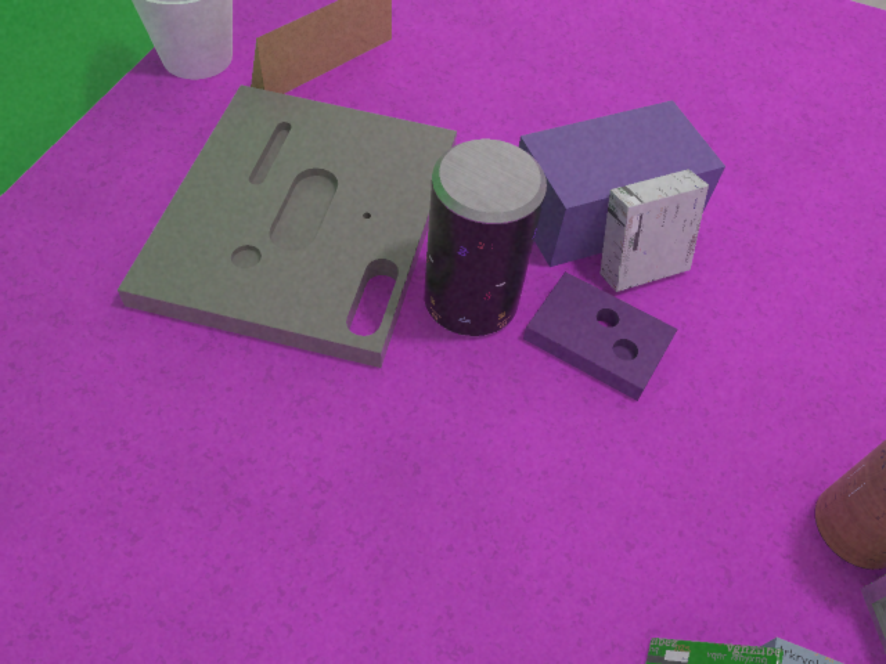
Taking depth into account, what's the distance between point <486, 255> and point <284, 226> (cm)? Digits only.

17.8

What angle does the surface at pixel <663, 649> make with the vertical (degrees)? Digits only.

39

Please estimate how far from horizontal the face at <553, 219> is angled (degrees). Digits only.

90

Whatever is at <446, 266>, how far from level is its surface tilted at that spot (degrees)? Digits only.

90

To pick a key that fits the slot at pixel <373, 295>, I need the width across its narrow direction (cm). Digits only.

2.3

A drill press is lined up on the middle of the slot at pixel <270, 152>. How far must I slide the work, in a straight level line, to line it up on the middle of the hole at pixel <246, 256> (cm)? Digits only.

10.1

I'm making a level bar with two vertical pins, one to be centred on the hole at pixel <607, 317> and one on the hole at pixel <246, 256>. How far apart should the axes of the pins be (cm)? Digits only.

24.8

